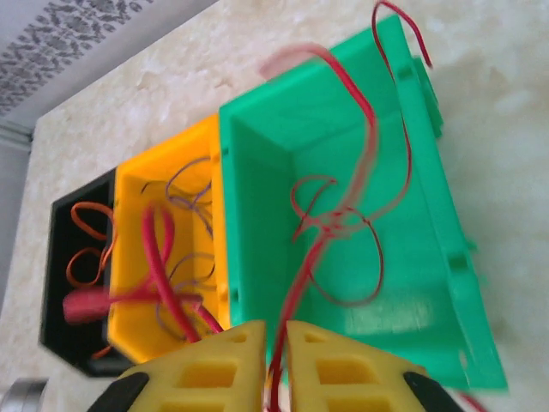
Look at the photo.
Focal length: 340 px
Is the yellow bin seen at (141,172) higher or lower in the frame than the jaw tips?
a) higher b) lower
a
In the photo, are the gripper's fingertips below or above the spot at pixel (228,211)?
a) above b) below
b
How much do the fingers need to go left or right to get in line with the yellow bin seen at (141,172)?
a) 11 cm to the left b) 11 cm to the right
a
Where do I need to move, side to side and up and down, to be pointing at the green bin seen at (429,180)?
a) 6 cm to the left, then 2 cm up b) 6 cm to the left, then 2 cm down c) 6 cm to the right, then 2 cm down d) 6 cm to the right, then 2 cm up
d
